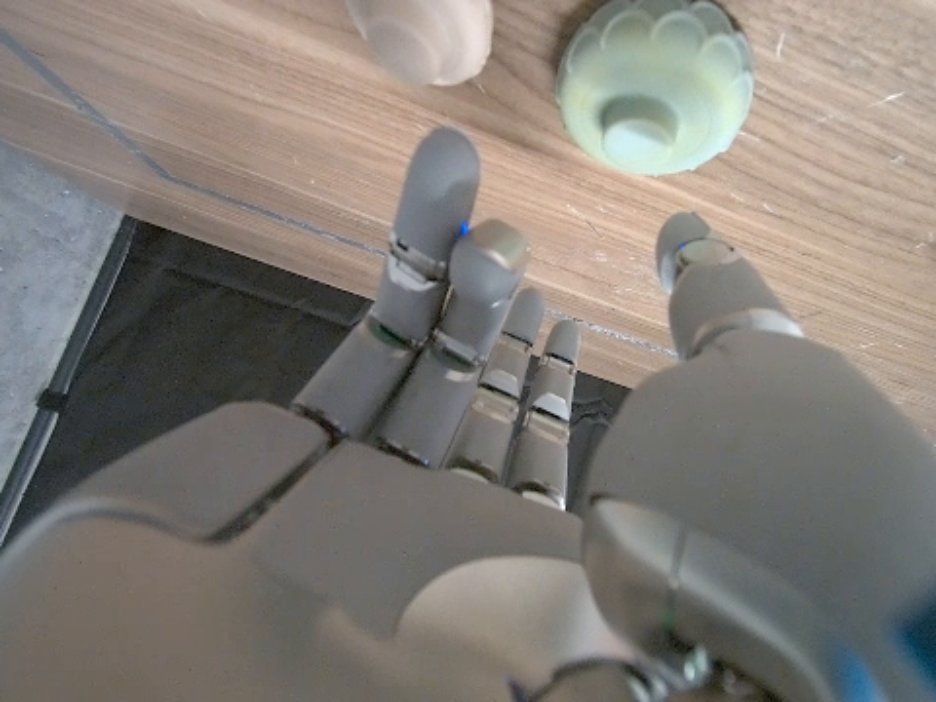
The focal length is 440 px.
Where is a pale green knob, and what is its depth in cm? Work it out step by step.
Location: (654, 75)
Edges: (556, 87), (751, 87)
Size in pixels = 751 - 556 = 195 px
True size ≈ 6.0 cm
Distance from the camera = focal length · true size / size in pixels = 440 · 6.0 / 195 = 13.5 cm
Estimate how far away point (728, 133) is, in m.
0.146
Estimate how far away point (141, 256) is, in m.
0.655
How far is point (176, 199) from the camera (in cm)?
47.7
